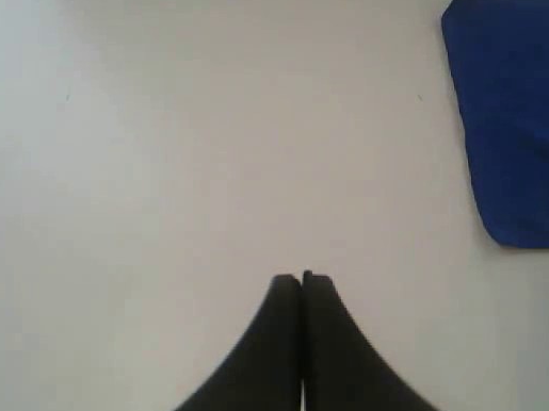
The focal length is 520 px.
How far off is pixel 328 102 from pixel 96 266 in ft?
0.86

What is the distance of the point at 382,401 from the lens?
0.07 metres

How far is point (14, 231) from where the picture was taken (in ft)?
1.57

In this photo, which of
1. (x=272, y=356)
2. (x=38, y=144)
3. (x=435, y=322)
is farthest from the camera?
(x=38, y=144)

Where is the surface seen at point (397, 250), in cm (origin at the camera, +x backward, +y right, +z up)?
(-43.8, 10.2, -3.8)

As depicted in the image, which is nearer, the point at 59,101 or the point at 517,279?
the point at 517,279

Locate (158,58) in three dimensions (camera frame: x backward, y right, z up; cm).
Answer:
(-56.8, -12.6, 16.0)

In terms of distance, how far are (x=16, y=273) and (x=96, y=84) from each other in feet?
0.69

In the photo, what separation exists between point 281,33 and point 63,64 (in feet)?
0.79

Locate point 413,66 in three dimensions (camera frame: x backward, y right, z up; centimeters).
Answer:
(-53.0, 14.3, 14.3)

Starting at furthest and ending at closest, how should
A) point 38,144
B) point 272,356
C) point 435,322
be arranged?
1. point 38,144
2. point 435,322
3. point 272,356

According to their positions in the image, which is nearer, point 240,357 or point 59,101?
point 240,357

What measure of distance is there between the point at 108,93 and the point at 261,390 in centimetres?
52.4

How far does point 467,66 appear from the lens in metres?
0.50

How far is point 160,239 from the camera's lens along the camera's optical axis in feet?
1.52

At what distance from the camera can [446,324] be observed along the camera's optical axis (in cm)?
40.7

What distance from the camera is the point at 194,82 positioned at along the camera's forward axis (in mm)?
547

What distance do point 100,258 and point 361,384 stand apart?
1.367 ft

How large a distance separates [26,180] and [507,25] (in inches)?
19.59

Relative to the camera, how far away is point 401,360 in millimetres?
398

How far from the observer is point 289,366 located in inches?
3.23

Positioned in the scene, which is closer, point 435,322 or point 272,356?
point 272,356

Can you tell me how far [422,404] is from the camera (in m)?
0.07
